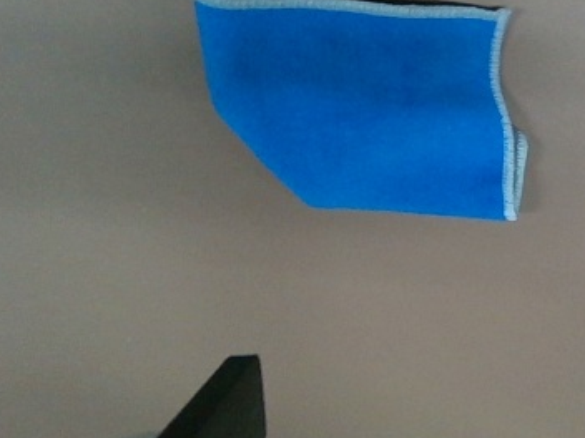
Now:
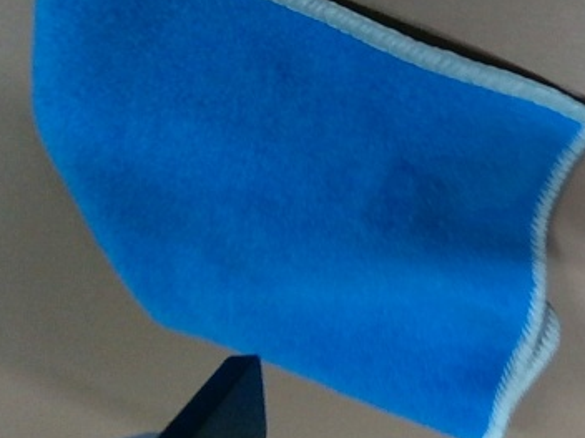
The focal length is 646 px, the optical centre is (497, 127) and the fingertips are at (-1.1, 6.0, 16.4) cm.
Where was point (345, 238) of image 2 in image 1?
[392, 118]
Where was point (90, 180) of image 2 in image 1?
[253, 132]
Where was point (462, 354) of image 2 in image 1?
[477, 168]
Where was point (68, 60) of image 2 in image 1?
[228, 71]
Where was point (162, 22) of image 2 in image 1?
[266, 37]
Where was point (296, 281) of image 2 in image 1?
[376, 152]
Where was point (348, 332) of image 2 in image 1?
[412, 175]
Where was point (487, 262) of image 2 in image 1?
[471, 110]
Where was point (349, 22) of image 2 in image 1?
[359, 6]
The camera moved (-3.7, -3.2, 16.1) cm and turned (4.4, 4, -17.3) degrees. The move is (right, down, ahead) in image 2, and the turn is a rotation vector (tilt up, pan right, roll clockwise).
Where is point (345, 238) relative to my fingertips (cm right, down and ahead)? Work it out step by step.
Match in image 1: (392, 118)
Lens distortion: small
Without the rotation = (392, 118) rotated by (-4.4, -4, 17.3) degrees = (346, 129)
Parallax in y = 129 - 238 = -109 px
Pixels from centre = 129 - 127 = 2 px
Depth = (focal length * move down - pixels from centre * move ahead) / parallax = (646 * (-3.2) - 2 * 16.1) / (-109) = (-2067.2 - 32.2) / (-109) = -2099.4 / (-109) = 19.3 cm
Right of the camera = (x - centre x) * depth / focal length = (345 - 497) * 19.3 / 646 = -4.5 cm
Down from the camera = (y - centre y) * depth / focal length = (238 - 127) * 19.3 / 646 = 3.3 cm
Offset = (right, down, depth) - fingertips = (-4.5, 3.3, 19.3) - (-1.1, 6.0, 16.4) = (-3.4, -2.7, 2.9) cm
Between the fingers? no
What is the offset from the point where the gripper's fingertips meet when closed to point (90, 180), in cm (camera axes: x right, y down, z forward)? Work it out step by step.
Match in image 1: (253, 132)
Lens distortion: small
Without the rotation = (253, 132) rotated by (-4.4, -4, 17.3) degrees = (203, 100)
Parallax in x = 203 - 90 = 113 px
Pixels from centre = 203 - 497 = -294 px
Depth = (focal length * move right - pixels from centre * move ahead) / parallax = (646 * (-3.7) - (-294) * 16.1) / 113 = (-2390.2 - (-4733.4)) / 113 = 2343.2 / 113 = 20.7 cm
Right of the camera: about -13.2 cm
Down from the camera: about 1.7 cm
Offset = (right, down, depth) - fingertips = (-13.2, 1.7, 20.7) - (-1.1, 6.0, 16.4) = (-12.1, -4.3, 4.3) cm
Between the fingers? no
